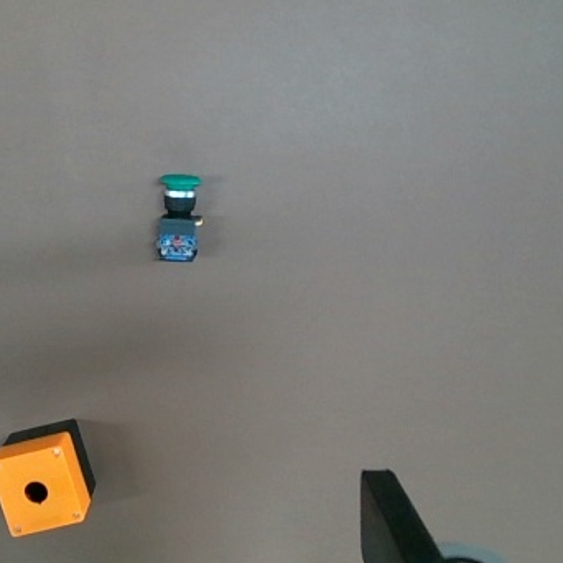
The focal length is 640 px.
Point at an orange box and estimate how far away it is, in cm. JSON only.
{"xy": [41, 474], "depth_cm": 59.2}
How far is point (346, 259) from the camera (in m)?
0.615
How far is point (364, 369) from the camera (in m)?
0.633
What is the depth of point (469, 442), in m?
0.645
